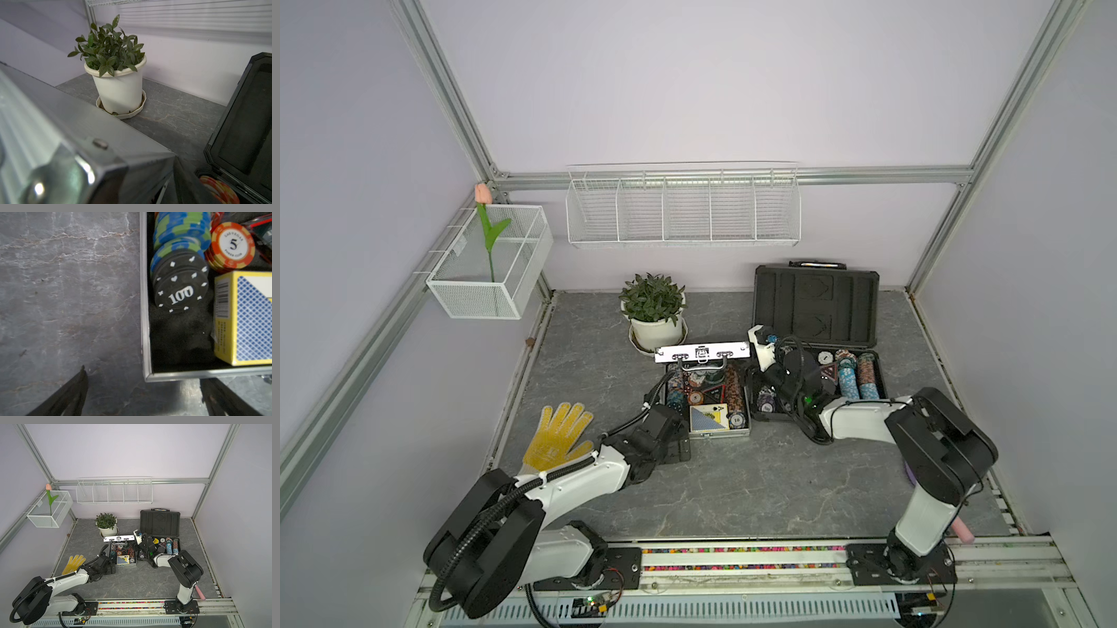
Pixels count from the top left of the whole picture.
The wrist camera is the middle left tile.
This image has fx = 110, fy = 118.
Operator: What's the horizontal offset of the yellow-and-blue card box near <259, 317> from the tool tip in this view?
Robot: 8.8 cm to the right.
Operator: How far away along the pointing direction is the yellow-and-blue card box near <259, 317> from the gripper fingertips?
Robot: 1.2 cm.
